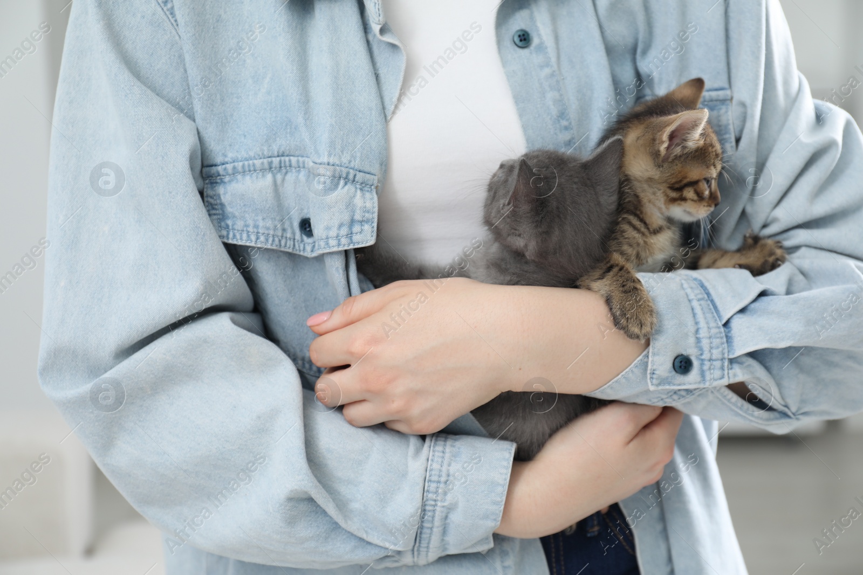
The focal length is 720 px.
- depth of the gray kitten near [530, 251]
(a) 47.8 inches
(b) 4.7 inches
(c) 22.0 inches
(d) 10.1 inches
- c
- Straight-line distance, the jacket pocket near [291, 204] to the point at [758, 169]?
(a) 3.8 inches
(b) 27.4 inches
(c) 14.2 inches
(d) 7.4 inches
- c
- Find the depth of the jacket cuff near [677, 344].
(a) 36.2 inches
(b) 20.0 inches
- b
- Work out how far the jacket pocket near [291, 204] is from the camera's viewpoint.
(a) 36.2 inches
(b) 20.2 inches
- b
- Given 50 inches, is the point at [758, 169] nearer the camera than that?
(a) Yes
(b) No
- a
